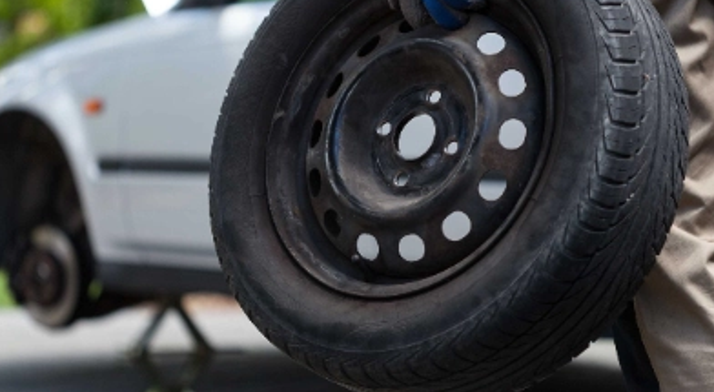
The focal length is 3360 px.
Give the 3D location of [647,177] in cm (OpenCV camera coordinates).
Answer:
(39, -2, 454)

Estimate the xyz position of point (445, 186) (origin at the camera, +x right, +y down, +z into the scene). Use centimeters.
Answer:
(13, -1, 484)

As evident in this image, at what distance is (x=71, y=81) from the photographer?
1111cm

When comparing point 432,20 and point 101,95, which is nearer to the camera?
point 432,20

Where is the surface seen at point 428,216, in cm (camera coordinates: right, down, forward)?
(10, 3, 487)

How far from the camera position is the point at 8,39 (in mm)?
53959

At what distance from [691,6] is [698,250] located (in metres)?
0.36

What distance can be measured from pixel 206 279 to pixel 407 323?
5.48m

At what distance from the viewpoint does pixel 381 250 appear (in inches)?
196

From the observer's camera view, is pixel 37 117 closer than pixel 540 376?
No

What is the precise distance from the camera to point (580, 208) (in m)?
4.50

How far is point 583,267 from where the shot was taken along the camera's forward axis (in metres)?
4.52

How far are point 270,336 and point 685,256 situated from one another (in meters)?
0.70

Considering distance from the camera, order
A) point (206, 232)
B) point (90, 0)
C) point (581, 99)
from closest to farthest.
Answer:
point (581, 99) < point (206, 232) < point (90, 0)

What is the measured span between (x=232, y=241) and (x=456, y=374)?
665 mm

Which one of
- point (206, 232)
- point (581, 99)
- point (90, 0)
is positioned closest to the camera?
point (581, 99)

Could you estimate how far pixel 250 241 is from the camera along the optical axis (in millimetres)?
5230

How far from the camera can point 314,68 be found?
17.3ft

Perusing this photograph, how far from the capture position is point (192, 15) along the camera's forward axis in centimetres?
1037

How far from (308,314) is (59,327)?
6772 millimetres

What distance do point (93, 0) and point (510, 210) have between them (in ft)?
157

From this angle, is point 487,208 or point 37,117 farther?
point 37,117

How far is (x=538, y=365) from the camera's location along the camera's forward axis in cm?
474
